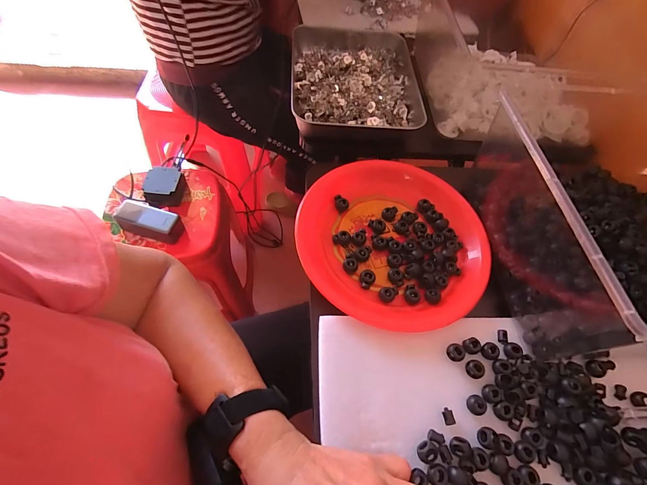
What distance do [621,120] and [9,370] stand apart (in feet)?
2.41

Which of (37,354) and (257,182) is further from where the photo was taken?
(257,182)

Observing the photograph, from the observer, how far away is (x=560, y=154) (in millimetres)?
524

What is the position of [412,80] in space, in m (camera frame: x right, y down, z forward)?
(0.154, -0.282, 0.567)

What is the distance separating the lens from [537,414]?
312 mm

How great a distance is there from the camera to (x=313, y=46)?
0.58 meters

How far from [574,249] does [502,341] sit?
0.14 metres

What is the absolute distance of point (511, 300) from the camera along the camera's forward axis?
1.214 ft

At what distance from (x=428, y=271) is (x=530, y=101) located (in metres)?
0.36

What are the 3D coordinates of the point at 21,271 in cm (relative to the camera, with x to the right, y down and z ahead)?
(-18.9, 1.9, 20.5)

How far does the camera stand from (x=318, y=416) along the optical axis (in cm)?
30.8

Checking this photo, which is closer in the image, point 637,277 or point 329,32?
point 637,277

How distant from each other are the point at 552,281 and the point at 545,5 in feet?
2.16

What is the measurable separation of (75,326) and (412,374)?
282mm

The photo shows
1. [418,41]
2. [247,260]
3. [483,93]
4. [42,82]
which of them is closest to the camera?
[483,93]

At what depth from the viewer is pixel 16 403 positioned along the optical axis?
0.17 m

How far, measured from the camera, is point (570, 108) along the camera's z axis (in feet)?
1.75

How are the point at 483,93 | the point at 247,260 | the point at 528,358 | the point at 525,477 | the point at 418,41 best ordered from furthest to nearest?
the point at 247,260 → the point at 418,41 → the point at 483,93 → the point at 528,358 → the point at 525,477

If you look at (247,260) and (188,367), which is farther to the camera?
(247,260)

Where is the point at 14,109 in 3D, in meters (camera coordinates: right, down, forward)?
(-1.420, -0.612, 1.504)

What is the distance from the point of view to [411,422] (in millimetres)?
301

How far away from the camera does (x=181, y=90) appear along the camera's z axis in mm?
788

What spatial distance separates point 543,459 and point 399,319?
170 mm
